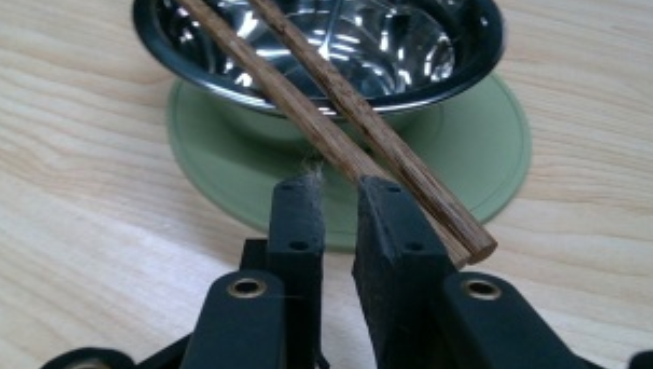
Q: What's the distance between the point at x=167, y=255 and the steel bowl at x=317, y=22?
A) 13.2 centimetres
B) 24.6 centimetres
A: A) 13.2 centimetres
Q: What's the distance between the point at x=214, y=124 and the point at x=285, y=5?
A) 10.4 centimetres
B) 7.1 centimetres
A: B) 7.1 centimetres
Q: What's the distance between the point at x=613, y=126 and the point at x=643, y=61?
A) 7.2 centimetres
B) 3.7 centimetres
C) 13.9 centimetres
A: A) 7.2 centimetres
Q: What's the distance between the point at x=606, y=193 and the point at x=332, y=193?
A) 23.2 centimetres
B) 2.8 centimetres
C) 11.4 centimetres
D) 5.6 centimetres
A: C) 11.4 centimetres
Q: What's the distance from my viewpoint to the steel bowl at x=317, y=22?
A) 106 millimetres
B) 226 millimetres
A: B) 226 millimetres
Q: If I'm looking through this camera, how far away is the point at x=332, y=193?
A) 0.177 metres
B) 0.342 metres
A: A) 0.177 metres
